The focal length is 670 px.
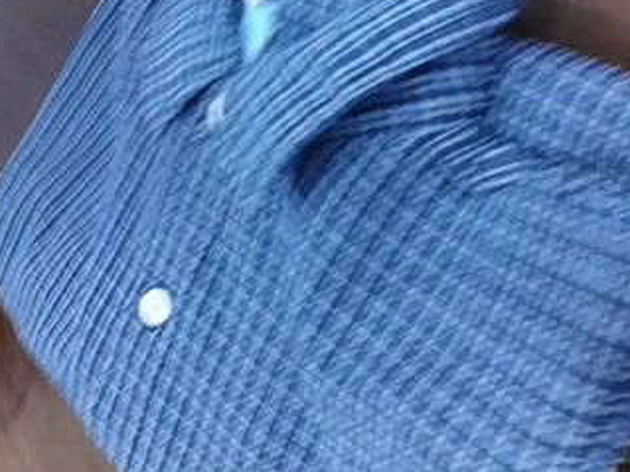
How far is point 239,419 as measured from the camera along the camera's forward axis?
22.2 cm

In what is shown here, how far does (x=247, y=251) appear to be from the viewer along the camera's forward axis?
0.225 meters

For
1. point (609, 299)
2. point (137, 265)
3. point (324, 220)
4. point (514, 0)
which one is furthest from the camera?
point (137, 265)

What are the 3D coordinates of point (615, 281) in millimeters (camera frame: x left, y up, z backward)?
(-72, -12, -151)

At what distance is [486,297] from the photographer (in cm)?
17.2

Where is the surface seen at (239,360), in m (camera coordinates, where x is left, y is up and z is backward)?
(0.026, -0.042, -0.225)

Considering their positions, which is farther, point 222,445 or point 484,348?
point 222,445

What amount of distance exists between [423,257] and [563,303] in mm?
42

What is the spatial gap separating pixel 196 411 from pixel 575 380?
0.135 metres

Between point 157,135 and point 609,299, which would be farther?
point 157,135

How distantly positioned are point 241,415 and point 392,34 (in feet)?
0.435

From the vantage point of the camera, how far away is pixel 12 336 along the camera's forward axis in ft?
1.264

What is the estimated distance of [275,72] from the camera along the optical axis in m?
0.194

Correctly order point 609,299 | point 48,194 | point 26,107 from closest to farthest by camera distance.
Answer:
point 609,299 < point 48,194 < point 26,107

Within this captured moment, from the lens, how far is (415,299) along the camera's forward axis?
7.19 inches

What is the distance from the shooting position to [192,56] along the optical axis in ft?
0.800

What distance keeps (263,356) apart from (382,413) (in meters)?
0.053

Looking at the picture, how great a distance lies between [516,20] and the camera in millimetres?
214

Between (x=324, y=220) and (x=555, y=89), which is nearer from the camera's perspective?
(x=555, y=89)

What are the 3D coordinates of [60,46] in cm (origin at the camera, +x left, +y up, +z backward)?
(17.2, 12.1, -41.3)

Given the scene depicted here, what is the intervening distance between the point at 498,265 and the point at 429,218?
2.4cm

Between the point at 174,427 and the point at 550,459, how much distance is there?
0.453 feet

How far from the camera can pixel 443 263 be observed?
0.180m
